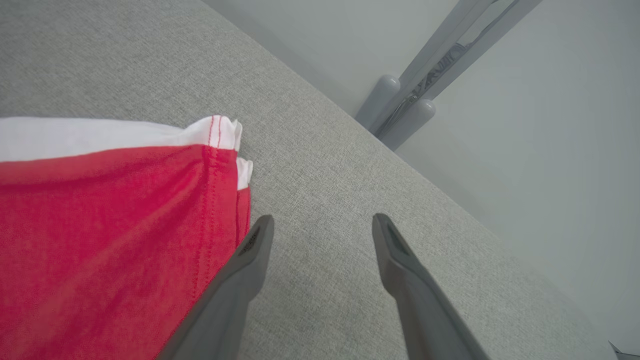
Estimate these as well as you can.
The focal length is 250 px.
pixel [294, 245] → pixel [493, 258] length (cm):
16.2
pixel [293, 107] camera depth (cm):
18.8
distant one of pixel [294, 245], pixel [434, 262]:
pixel [434, 262]
